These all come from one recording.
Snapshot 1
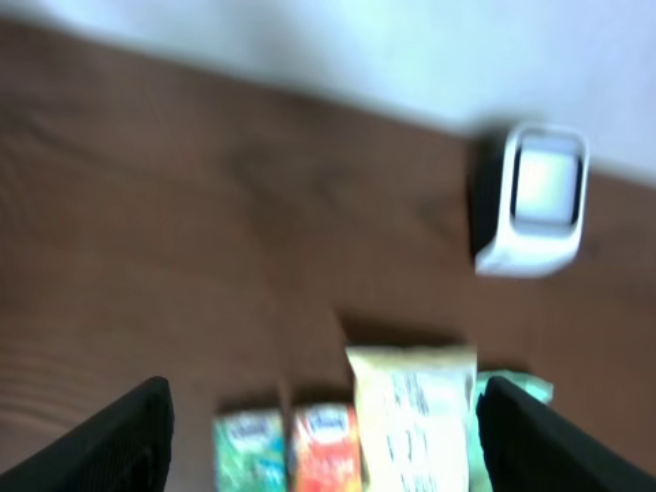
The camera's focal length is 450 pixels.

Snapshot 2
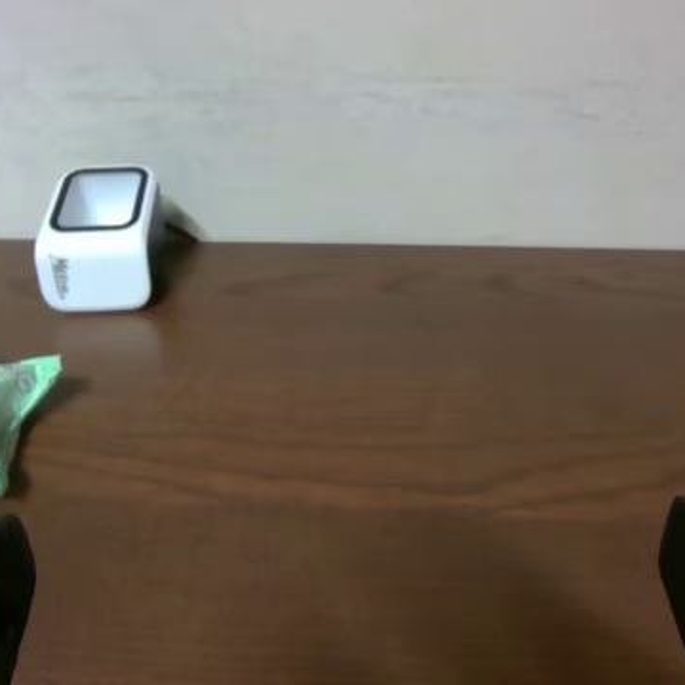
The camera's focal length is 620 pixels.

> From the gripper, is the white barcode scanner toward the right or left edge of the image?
Left
